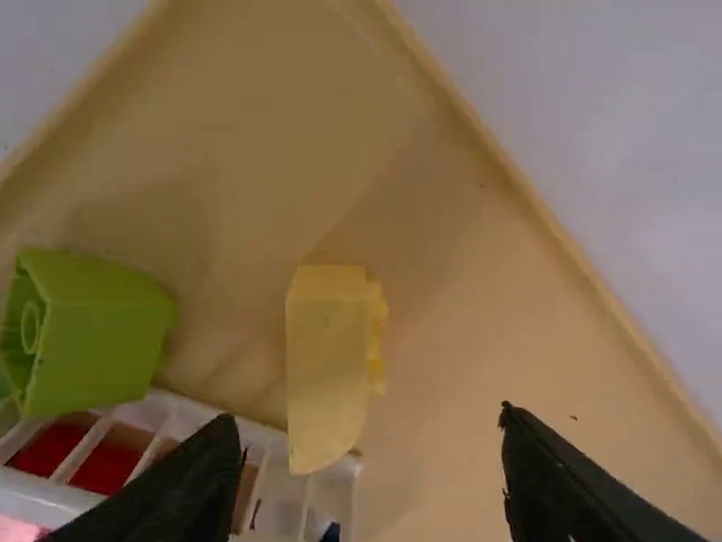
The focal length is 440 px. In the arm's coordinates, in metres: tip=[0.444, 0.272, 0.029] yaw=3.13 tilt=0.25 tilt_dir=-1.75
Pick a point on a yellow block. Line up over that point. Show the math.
Yellow block: at (326, 373)
Where the gripper would land: (369, 394)
Error right in the picture ≈ -0.011 m
Error up in the picture ≈ 0.006 m
Picture right, in the arm's axes = (cos(yaw), sin(yaw)) = (cos(3.13), sin(3.13)) = (-1.000, 0.012)
Picture up, in the arm's axes = (-sin(yaw), cos(yaw)) = (-0.012, -1.000)
Move = error right · picture right + error up · picture up = -0.011 · (-1.000, 0.012) + 0.006 · (-0.012, -1.000) = (0.011, -0.006) m
Target = tip + move = (0.444, 0.272) + (0.011, -0.006) = (0.455, 0.266) m
Length of the move = √(0.011² + (-0.006)²) = 0.013 m
Lined up to begin with (within 0.02 m)? 0.013 < 0.02, so yes
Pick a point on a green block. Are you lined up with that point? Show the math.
Green block: at (103, 339)
Where the gripper would land: (369, 394)
Error right in the picture ≈ -0.067 m
Error up in the picture ≈ 0.015 m
Picture right, in the arm's axes = (cos(yaw), sin(yaw)) = (cos(3.13), sin(3.13)) = (-1.000, 0.012)
Picture up, in the arm's axes = (-sin(yaw), cos(yaw)) = (-0.012, -1.000)
Move = error right · picture right + error up · picture up = -0.067 · (-1.000, 0.012) + 0.015 · (-0.012, -1.000) = (0.067, -0.016) m
Target = tip + move = (0.444, 0.272) + (0.067, -0.016) = (0.511, 0.256) m
Length of the move = √(0.067² + (-0.016)²) = 0.069 m
Lined up (within 0.02 m)? 0.069 ≥ 0.02, so no
